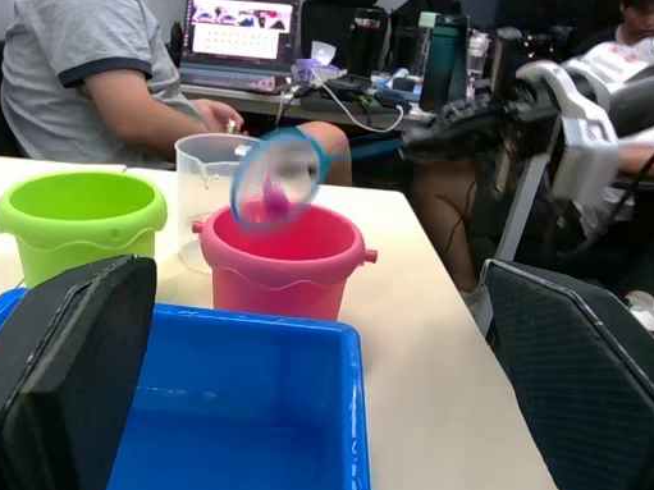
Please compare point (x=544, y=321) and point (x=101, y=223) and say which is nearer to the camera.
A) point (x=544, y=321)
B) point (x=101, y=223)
A
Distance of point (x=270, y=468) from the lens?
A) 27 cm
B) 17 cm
A
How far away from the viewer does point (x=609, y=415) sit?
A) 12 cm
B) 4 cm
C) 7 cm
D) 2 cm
C
